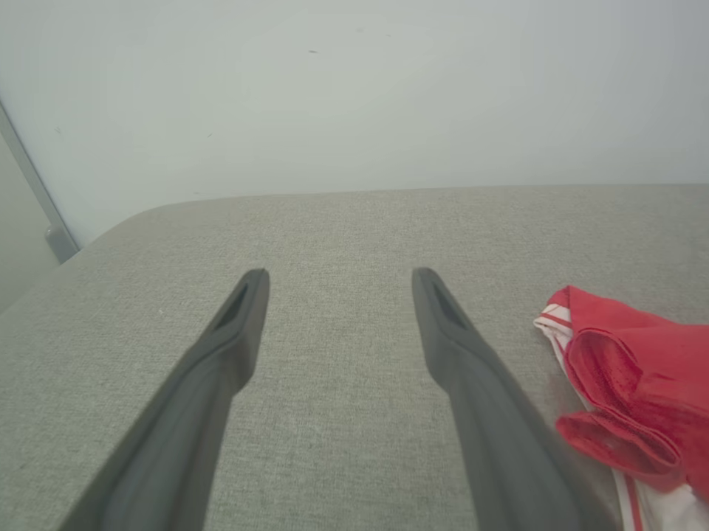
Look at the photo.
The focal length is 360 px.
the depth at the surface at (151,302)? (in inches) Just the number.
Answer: 12.2
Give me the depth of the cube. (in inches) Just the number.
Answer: Can't see any cube
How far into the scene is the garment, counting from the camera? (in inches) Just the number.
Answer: 5.9
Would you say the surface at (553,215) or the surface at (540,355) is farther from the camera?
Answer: surface at (553,215)
